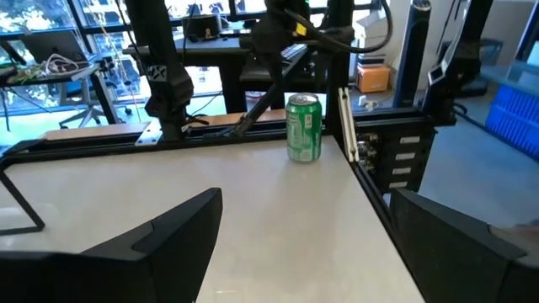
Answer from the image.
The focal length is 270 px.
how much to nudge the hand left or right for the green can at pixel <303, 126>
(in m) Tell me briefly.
Approximately 0.043 m to the right.

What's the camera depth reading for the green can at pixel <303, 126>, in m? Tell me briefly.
Depth: 0.475 m.

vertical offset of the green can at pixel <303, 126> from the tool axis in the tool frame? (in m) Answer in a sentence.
It's 0.062 m down in the gripper's frame.

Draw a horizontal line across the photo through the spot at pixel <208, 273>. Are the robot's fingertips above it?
Yes.

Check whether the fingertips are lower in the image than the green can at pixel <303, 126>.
Yes.

